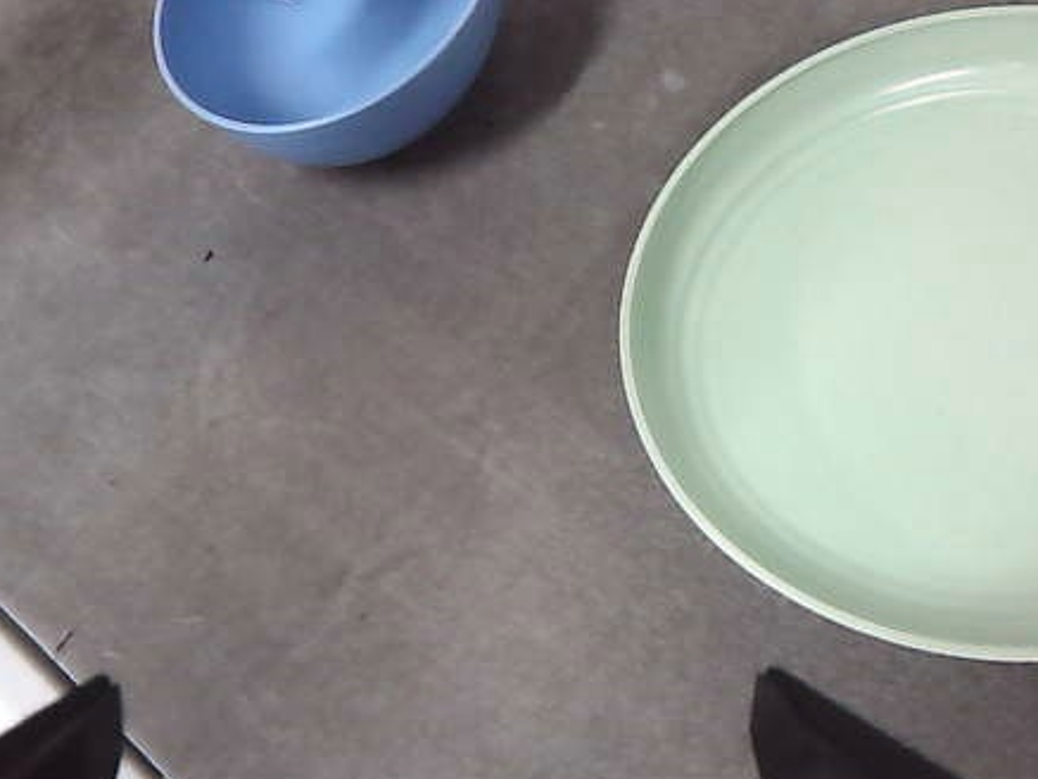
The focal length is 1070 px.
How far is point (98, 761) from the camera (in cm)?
11.5
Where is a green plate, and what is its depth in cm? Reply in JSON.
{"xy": [901, 321], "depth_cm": 32.6}
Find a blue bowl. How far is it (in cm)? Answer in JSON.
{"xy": [331, 74], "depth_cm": 43.8}
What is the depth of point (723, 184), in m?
0.35
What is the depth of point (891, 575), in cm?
29.9
